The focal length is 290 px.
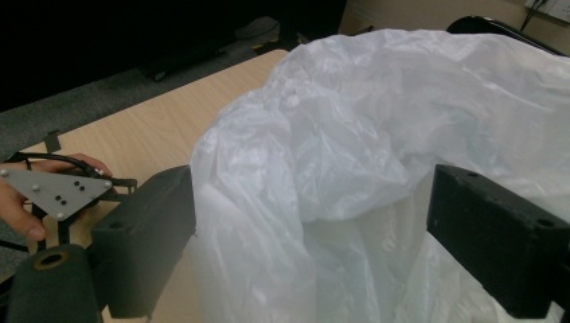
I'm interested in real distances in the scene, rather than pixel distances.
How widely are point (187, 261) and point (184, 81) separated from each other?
153.4cm

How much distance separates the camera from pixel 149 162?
0.494m

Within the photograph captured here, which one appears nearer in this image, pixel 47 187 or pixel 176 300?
pixel 47 187

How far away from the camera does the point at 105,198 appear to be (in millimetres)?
359

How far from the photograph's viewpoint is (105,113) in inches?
59.78

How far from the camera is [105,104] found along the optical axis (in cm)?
155.8

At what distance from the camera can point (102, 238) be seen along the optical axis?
0.206 feet

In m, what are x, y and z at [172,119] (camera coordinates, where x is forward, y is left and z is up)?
(0.563, 0.216, 0.081)

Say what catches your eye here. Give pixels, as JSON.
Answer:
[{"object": "crumpled bag", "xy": [377, 135]}]

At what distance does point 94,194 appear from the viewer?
32.1cm

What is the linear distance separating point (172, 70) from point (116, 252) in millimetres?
1881

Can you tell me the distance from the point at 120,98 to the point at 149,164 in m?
1.340

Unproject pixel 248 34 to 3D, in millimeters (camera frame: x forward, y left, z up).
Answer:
(1978, 247, 860)

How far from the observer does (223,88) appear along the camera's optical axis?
629 mm

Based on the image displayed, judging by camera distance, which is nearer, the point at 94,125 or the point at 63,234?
the point at 63,234

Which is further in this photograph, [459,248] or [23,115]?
[23,115]

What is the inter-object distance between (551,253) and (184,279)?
39.0 centimetres

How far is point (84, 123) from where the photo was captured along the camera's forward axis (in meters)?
1.469
